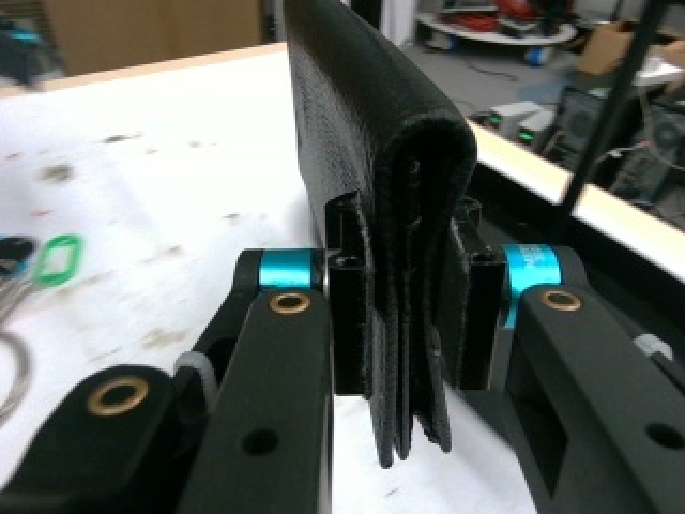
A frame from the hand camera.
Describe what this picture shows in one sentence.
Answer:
A black robotic gripper with teal bands holds a folded black wallet above a marked white tabletop, with a cluttered workspace in the background.
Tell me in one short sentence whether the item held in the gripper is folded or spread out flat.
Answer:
It is folded.
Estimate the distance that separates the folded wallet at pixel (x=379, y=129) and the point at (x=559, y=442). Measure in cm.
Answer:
Best guess: 6.0 cm.
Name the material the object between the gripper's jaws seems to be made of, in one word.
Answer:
Leather
